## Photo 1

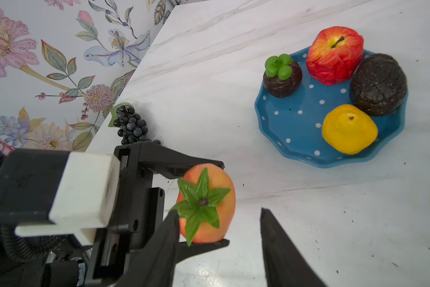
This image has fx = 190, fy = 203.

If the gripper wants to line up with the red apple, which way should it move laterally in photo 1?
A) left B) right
B) right
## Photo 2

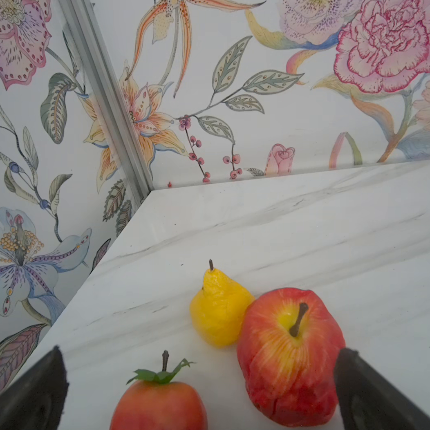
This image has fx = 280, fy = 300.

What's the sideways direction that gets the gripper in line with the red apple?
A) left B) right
B) right
